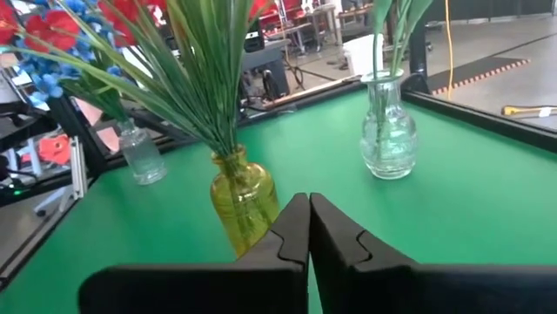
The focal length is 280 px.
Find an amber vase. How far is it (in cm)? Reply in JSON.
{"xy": [242, 187], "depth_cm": 26.7}
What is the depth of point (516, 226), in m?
0.261
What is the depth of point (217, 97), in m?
0.228
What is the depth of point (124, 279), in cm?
3.4
